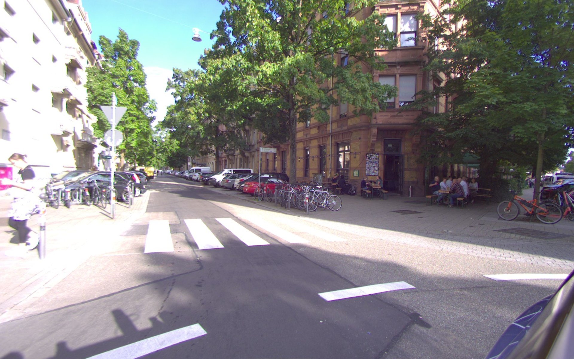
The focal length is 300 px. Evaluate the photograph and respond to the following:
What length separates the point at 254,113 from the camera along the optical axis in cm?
2002

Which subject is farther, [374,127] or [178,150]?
[178,150]

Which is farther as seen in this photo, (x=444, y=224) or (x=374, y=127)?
(x=374, y=127)

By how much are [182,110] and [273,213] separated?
2788cm

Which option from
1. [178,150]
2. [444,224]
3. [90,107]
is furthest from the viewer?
[178,150]

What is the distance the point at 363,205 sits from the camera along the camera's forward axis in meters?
14.0

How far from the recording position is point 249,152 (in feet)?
139

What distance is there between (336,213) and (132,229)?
23.5ft

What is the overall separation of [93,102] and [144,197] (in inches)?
431

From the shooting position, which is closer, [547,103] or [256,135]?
[547,103]

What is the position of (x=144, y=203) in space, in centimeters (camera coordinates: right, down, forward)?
(-672, 127, 1433)

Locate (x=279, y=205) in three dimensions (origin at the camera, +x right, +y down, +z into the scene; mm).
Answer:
(-163, 1370, 14290)

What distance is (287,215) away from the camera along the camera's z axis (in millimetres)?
11188

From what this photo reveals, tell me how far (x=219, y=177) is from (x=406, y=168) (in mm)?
18523

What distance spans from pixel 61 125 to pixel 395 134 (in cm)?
2608

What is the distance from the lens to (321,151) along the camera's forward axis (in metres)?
24.9

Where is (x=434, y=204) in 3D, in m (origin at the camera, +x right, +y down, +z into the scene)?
(7.32, 1.32, 14.37)

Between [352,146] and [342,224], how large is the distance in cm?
1228

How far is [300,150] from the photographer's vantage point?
2803cm

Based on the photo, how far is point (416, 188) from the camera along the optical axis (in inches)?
744

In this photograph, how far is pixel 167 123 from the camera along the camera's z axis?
34290mm

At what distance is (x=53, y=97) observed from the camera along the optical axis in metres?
23.4

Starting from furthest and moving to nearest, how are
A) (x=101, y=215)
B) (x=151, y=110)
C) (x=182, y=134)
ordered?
1. (x=182, y=134)
2. (x=151, y=110)
3. (x=101, y=215)
